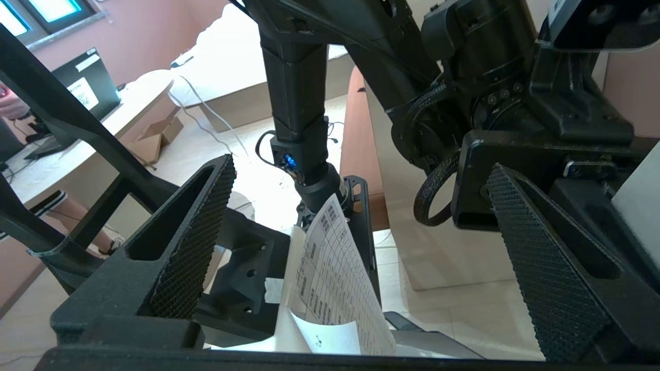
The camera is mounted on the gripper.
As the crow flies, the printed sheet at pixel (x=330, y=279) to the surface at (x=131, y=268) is 26.7cm.
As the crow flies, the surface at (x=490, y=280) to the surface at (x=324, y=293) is 88.9cm.
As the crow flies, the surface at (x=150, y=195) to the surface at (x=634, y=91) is 76.1cm.
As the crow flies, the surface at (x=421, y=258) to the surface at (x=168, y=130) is 269.0cm.
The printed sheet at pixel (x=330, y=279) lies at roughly 32.4cm from the camera.
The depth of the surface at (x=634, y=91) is 57.4cm.
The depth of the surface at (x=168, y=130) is 292.8cm.
